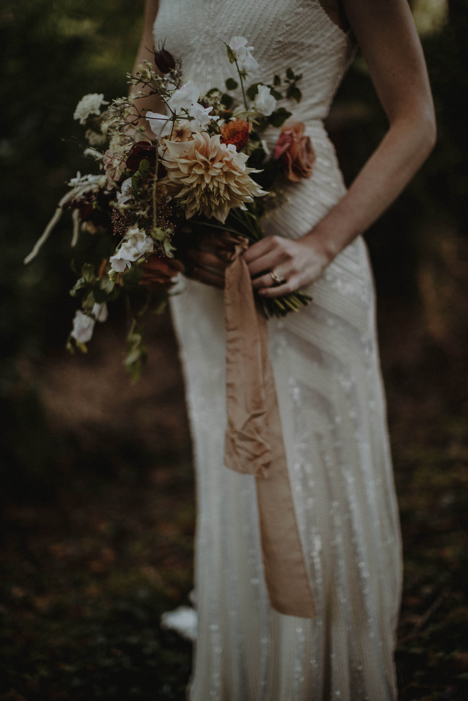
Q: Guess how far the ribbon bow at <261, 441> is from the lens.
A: 1.2 meters
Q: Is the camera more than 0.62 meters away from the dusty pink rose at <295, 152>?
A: yep
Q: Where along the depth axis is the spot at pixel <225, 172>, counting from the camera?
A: 1.0 meters
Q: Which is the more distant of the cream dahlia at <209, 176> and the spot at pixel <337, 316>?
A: the spot at pixel <337, 316>
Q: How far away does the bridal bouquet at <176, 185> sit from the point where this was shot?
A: 1.1 meters
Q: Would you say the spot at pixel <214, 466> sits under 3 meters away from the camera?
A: yep
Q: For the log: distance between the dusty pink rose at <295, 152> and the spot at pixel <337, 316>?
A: 0.3 meters
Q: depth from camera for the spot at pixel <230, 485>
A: 1.5 meters
